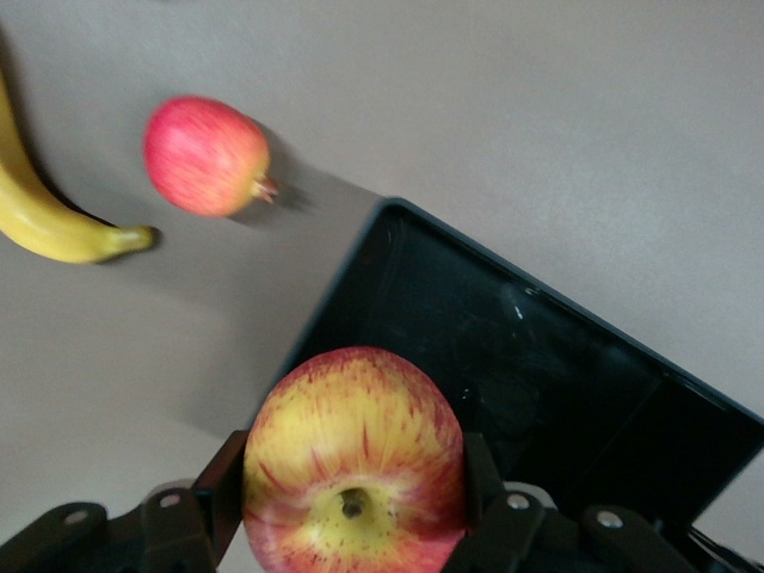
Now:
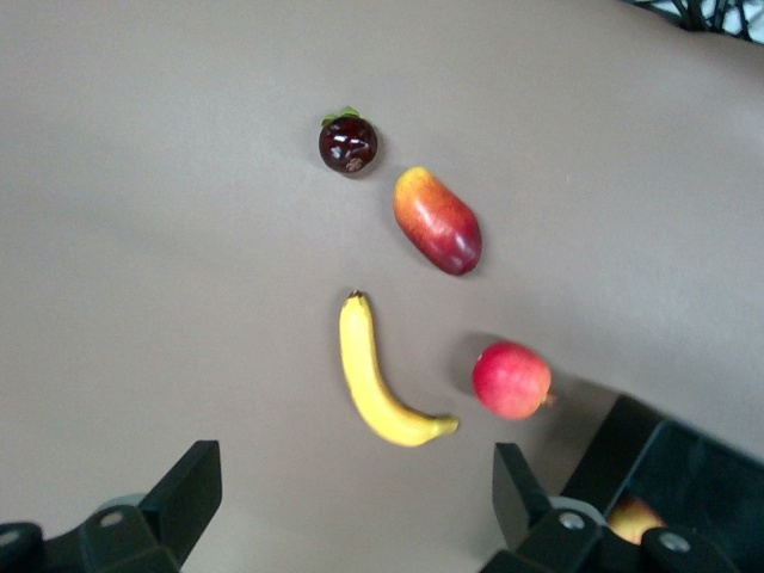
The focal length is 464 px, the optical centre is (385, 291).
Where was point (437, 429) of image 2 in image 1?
[116, 241]
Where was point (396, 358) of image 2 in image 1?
[52, 128]
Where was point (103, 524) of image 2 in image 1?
on the gripper
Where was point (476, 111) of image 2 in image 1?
out of view
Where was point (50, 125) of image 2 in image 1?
out of view
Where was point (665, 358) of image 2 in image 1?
[455, 154]
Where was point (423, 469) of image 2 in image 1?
[111, 305]
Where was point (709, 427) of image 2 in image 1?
[506, 259]
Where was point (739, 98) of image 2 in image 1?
out of view
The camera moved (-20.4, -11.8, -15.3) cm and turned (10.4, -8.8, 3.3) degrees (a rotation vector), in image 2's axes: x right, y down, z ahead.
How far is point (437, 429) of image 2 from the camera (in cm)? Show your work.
Match in image 1: (116, 241)
Lens distortion: small
Corrected for the turn = (116, 241) rotated by (-10.4, 8.8, -3.3) degrees = (204, 339)
Parallax in x = 204 - 437 = -233 px
Pixels from centre = 204 - 385 = -181 px
Depth = (focal length × move right - pixels from centre × move ahead) / parallax = (464 × (-20.4) - (-181) × (-15.3)) / (-233) = (-9465.6 - 2769.3) / (-233) = -12234.9 / (-233) = 52.5 cm
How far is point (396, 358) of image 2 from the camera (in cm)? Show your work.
Match in image 1: (52, 128)
Lens distortion: small
Corrected for the turn = (52, 128) rotated by (-10.4, 8.8, -3.3) degrees = (155, 243)
Parallax in x = 155 - 396 = -241 px
Pixels from centre = 155 - 385 = -230 px
Depth = (focal length × move right - pixels from centre × move ahead) / parallax = (464 × (-20.4) - (-230) × (-15.3)) / (-241) = (-9465.6 - 3519) / (-241) = -12984.6 / (-241) = 53.9 cm
